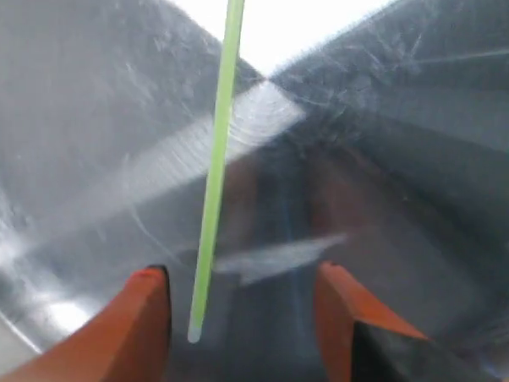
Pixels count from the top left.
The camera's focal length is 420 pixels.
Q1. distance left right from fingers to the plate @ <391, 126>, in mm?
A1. right 48

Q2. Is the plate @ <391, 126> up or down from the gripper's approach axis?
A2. up

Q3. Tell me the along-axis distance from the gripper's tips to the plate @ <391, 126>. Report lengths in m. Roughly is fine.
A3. 0.03

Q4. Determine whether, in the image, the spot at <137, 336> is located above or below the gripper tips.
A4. below

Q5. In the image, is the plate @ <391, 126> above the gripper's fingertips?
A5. yes

